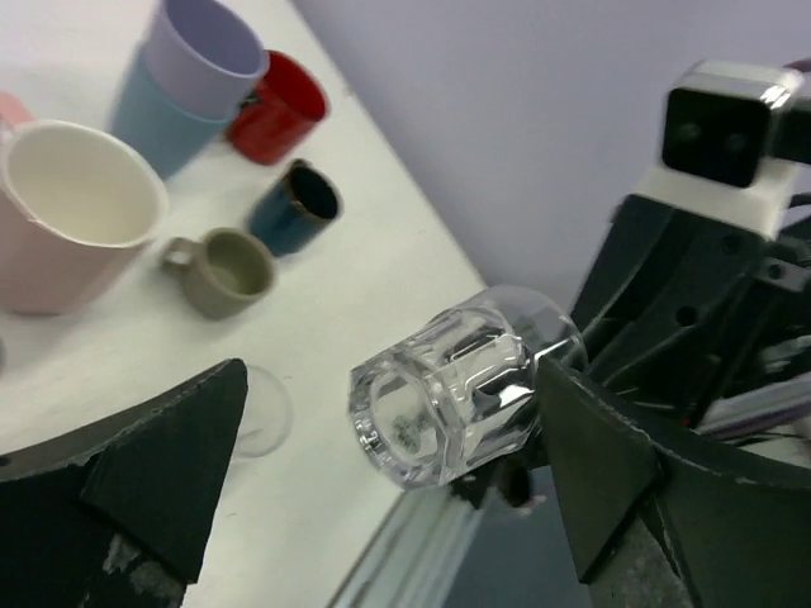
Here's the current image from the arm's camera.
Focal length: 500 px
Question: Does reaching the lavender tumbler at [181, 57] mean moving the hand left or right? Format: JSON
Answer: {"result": "left"}

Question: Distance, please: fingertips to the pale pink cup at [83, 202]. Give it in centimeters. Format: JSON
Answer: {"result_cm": 27.1}

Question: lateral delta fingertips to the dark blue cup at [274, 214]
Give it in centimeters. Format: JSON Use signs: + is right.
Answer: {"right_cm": -12.0}

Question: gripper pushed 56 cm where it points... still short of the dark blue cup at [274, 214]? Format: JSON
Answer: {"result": false}

